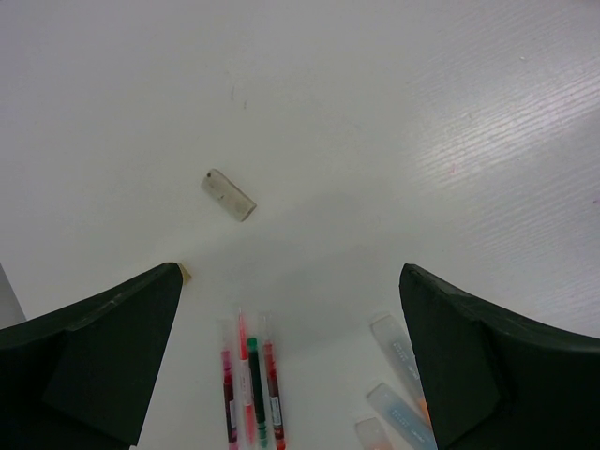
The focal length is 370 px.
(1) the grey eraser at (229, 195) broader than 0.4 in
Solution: Yes.
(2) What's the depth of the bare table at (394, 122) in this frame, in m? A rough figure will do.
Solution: Around 0.31 m.
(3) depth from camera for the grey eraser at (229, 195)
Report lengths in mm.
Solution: Around 338 mm.
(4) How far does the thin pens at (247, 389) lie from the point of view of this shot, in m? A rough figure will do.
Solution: Around 0.36 m.
